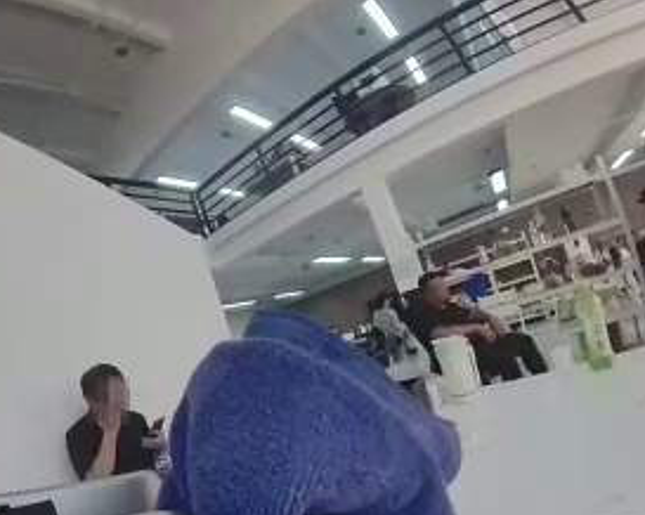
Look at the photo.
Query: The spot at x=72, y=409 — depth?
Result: 1.298 m
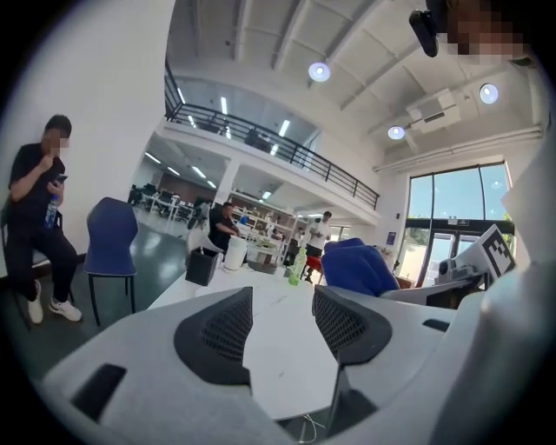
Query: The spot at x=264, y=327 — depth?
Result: 0.317 m
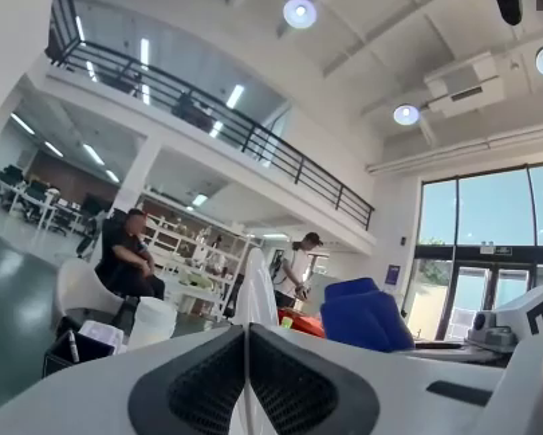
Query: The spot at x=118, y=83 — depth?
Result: 2.665 m
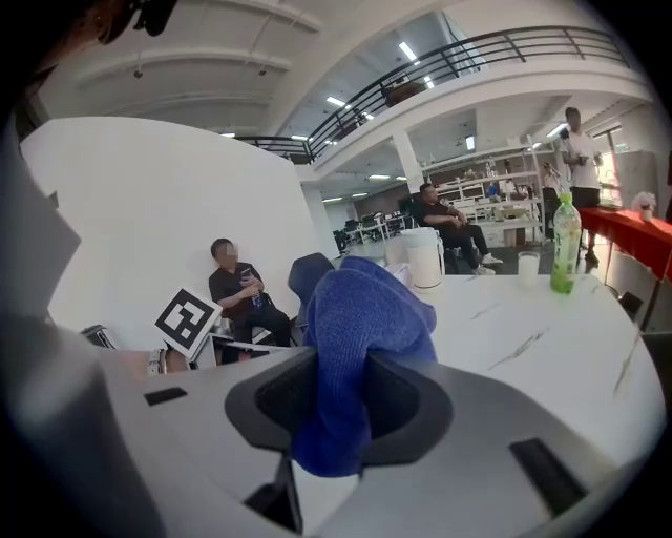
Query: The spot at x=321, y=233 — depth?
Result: 5.254 m
